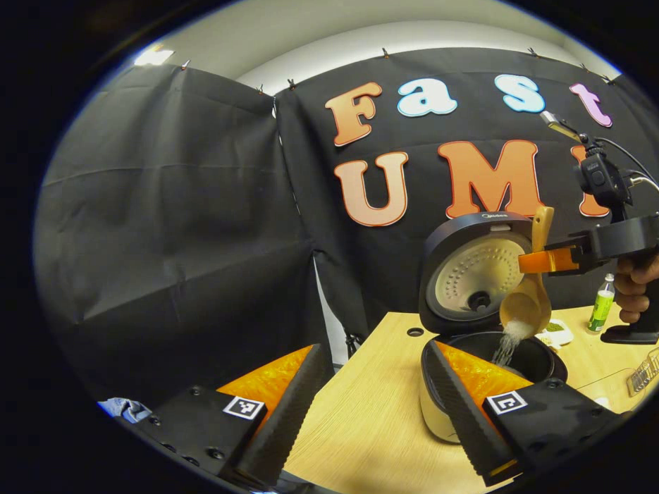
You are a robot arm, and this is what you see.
Input: Need depth of the spot at (x=474, y=261) from the camera. Answer in millimetres. Leave out the unit.
Output: 287
Input: Calculate the distance from the spot at (x=475, y=375) to the spot at (x=421, y=328). Answer in millimetres. Leave out the unit.
Output: 689
Input: Depth ordering question: the spot at (x=270, y=337) in front of the spot at (x=536, y=158) relative to the camera?
Output: no
Input: farther from camera: the spot at (x=475, y=375) or the spot at (x=421, y=328)?
Output: spot at (x=421, y=328)
Input: Who's farther from the camera here, the spot at (x=387, y=84) or the spot at (x=437, y=274)?
Output: spot at (x=387, y=84)
